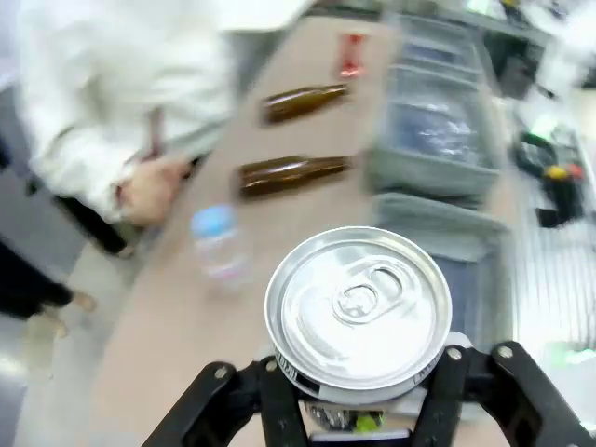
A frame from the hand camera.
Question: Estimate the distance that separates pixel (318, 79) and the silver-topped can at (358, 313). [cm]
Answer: 75.8 cm

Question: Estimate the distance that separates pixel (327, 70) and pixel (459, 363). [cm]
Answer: 81.4 cm

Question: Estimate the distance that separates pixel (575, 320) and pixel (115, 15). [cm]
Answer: 108.2 cm

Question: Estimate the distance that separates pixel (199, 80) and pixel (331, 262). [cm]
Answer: 62.5 cm

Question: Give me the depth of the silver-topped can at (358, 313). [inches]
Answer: Maybe 4.2 in.

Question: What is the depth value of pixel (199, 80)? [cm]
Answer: It's 61.9 cm away.

